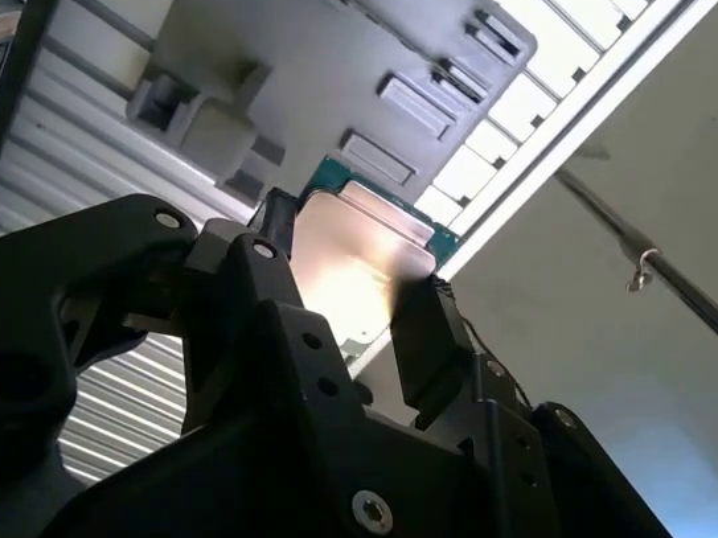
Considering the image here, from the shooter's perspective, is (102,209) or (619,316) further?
(619,316)

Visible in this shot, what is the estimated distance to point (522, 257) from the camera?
1412mm

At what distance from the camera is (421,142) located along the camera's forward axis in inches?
15.26

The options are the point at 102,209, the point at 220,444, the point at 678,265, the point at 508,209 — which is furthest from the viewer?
the point at 678,265

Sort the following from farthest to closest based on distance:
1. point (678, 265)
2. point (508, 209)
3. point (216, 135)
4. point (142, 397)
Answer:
1. point (678, 265)
2. point (142, 397)
3. point (508, 209)
4. point (216, 135)

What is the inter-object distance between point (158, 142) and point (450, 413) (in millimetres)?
344

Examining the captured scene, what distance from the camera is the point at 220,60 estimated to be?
0.354 meters

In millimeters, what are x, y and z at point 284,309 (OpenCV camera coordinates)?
(-13, 7, 89)

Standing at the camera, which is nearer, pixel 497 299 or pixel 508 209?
pixel 508 209

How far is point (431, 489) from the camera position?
7.8 centimetres

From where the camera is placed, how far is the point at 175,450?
0.067 meters

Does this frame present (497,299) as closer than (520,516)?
No

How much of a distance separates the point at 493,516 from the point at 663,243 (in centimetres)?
156.4

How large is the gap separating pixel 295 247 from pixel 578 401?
1779 mm

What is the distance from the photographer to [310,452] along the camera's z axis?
0.215ft

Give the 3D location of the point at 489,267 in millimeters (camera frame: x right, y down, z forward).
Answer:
(352, -3, 1425)

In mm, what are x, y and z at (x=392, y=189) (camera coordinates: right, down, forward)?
(25, -61, 403)

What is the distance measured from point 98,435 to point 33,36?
0.401 meters

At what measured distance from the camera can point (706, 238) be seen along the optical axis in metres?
1.415

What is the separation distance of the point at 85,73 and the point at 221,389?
355mm

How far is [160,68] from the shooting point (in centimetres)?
35.5

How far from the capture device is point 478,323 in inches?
60.06

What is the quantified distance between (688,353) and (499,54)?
1624 millimetres
